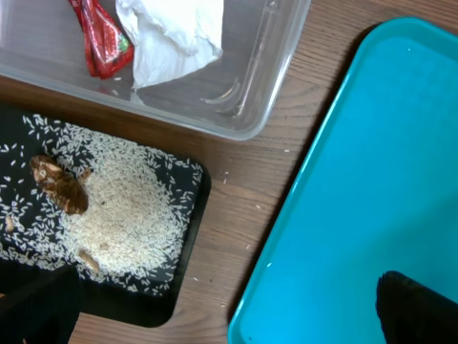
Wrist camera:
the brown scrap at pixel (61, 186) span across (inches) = 1.1
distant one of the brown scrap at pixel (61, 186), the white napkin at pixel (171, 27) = brown scrap
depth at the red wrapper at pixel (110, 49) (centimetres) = 27.6
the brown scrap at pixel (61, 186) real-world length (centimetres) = 7.2
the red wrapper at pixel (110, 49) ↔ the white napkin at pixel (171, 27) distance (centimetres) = 6.0
